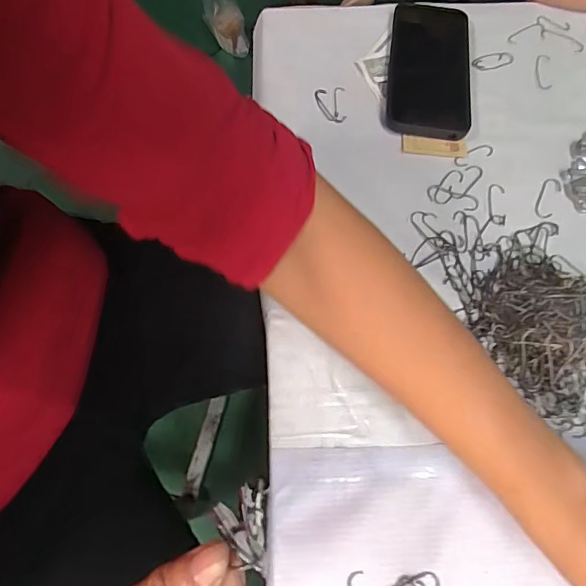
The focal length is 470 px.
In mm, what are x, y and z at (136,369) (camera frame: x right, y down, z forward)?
(-157, 70, 506)

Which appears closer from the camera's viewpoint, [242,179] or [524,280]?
[242,179]

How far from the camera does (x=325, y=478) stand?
34.2 centimetres

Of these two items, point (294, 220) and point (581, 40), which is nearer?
point (294, 220)

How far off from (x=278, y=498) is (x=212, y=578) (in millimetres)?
148

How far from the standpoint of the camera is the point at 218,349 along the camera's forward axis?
51.3cm

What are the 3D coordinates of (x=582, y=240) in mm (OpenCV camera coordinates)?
(250, -48, 389)

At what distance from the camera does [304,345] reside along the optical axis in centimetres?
36.5

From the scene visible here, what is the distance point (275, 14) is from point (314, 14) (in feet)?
0.14

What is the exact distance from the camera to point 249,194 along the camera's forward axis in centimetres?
20.5

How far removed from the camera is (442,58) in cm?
47.4

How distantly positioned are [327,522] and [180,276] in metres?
0.27

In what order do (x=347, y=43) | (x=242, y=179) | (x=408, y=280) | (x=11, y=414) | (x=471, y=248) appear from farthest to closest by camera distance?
(x=347, y=43) > (x=471, y=248) > (x=11, y=414) > (x=408, y=280) > (x=242, y=179)

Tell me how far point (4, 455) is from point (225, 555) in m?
0.18

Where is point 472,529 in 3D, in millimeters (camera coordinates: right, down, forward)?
(117, 148, 331)

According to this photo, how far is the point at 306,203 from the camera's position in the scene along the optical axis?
218 millimetres

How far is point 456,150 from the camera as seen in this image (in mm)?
414

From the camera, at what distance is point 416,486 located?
1.109 ft

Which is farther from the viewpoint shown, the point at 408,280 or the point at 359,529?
the point at 359,529

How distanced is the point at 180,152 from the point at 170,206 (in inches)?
1.02

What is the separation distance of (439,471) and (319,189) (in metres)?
0.22

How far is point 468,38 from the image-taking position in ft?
1.53

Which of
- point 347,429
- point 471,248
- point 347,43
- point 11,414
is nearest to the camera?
point 11,414
